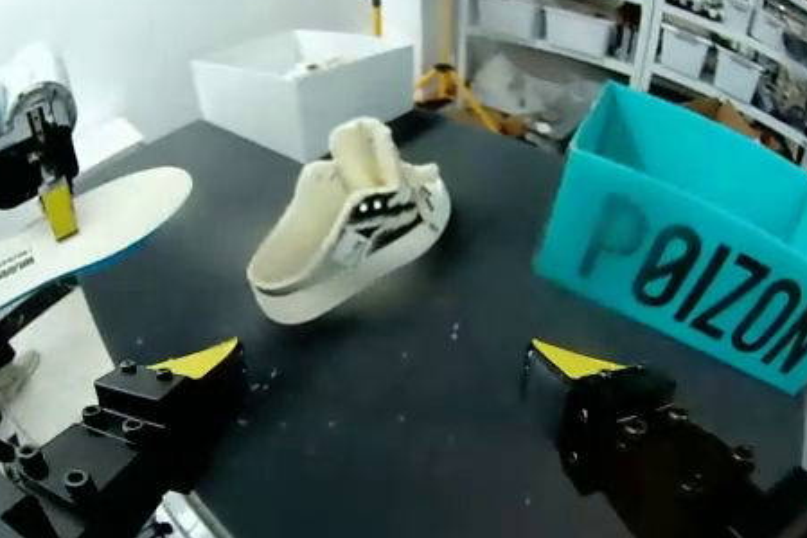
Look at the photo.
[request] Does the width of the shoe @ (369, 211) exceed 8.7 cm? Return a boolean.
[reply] True
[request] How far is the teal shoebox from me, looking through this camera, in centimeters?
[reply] 25.5
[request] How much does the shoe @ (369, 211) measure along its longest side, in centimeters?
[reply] 20.1
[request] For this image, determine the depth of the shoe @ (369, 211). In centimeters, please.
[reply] 35.6
